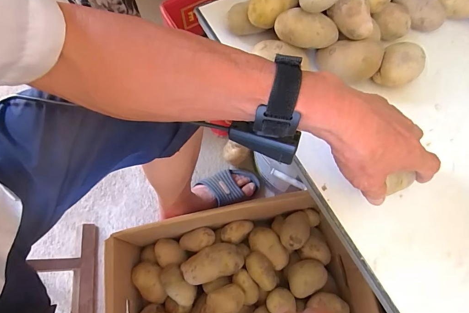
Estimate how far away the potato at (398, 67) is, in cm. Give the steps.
Opposite edges: (372, 80), (423, 50)
Real size ≈ 8.0 cm
Size in the image = √((423 - 372)² + (80 - 50)²) = 59 px
Focal length ≈ 300 px
Depth = focal length × real size / size in the image = 300 × 8.0 / 59 = 40.7 cm
